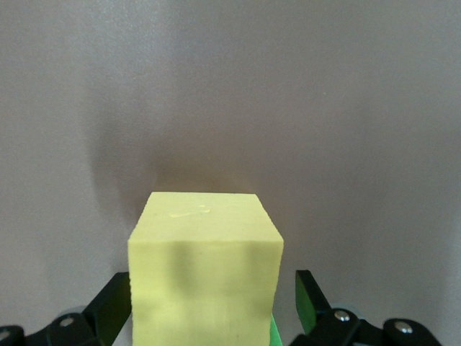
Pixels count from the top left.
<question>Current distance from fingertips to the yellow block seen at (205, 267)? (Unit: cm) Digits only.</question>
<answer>6.1</answer>
